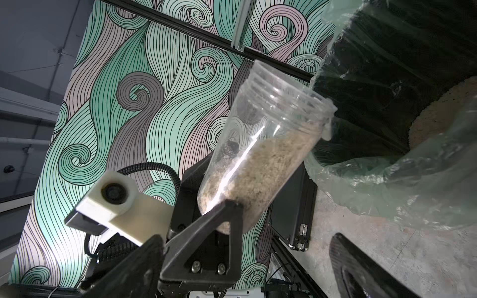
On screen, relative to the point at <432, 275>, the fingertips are higher.
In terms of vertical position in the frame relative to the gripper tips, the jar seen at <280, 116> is further up.
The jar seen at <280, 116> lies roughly 3 in from the fingertips.
